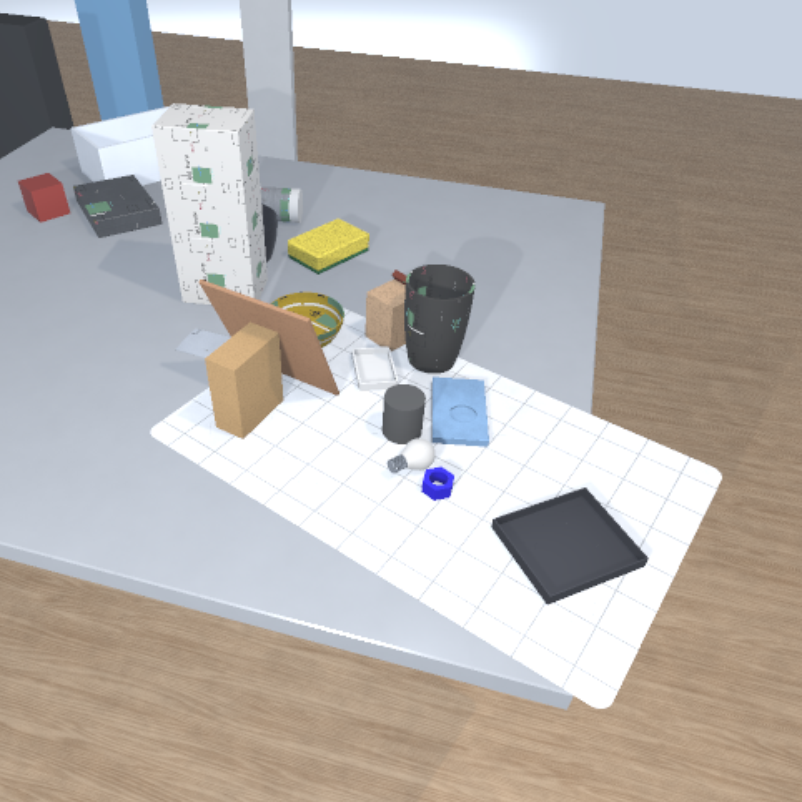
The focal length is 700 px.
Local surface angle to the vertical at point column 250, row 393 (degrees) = 0
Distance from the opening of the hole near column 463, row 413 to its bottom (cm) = 0.3
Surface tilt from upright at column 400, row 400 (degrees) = 88
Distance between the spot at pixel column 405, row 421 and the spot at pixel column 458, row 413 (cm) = 9.0
